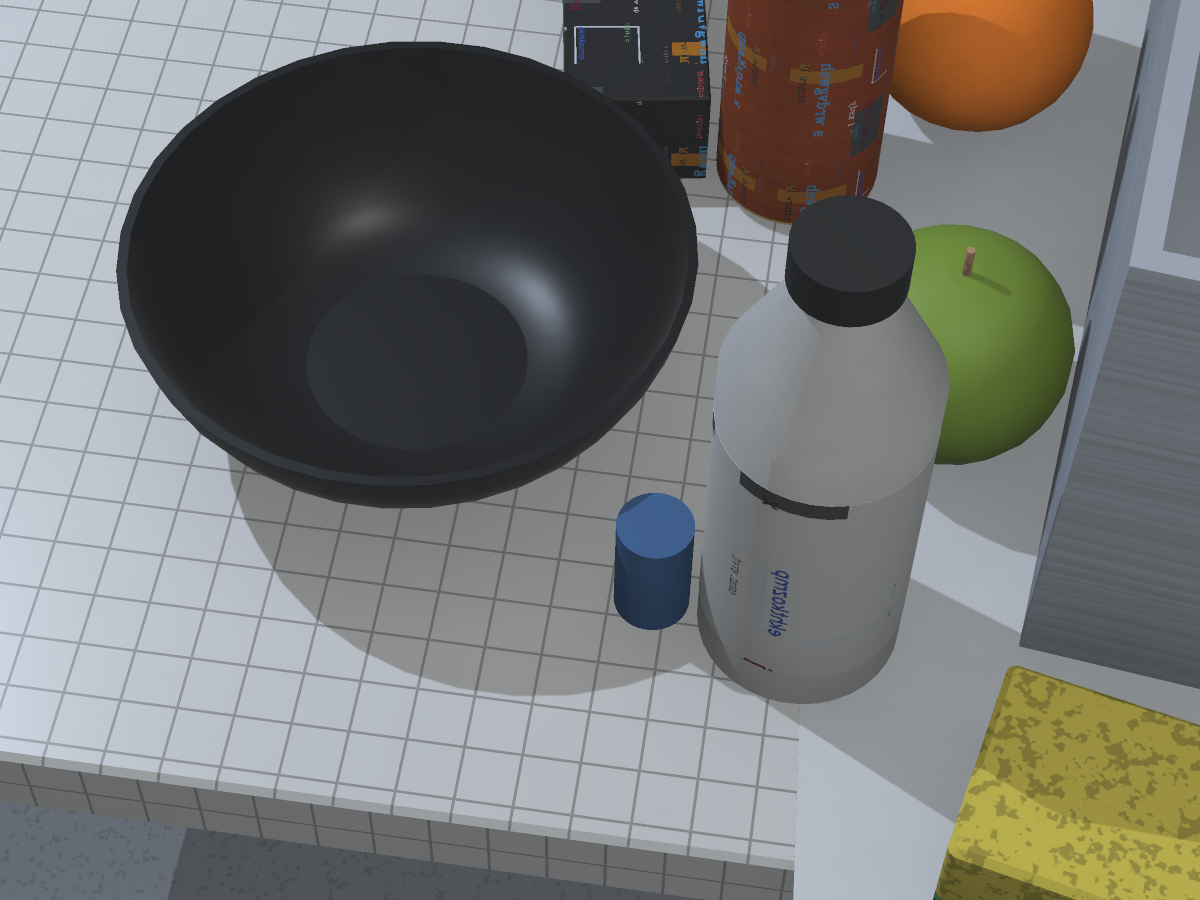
direct distance the bowl seen at x=408, y=271–the bottle seen at x=820, y=460 - 0.222 m
measured distance the cylinder seen at x=653, y=560 to the spot at x=886, y=399 - 0.109 m
more distant of the bowl seen at x=408, y=271 / the bottle seen at x=820, y=460 - the bowl
estimated depth of the spot at x=980, y=386 - 0.697 m
camera depth of the cylinder seen at x=653, y=560 - 0.680 m
the spot at x=1127, y=723 observed depth - 0.653 m
Euclidean the spot at x=980, y=386–the spot at x=1127, y=723 - 0.106 m
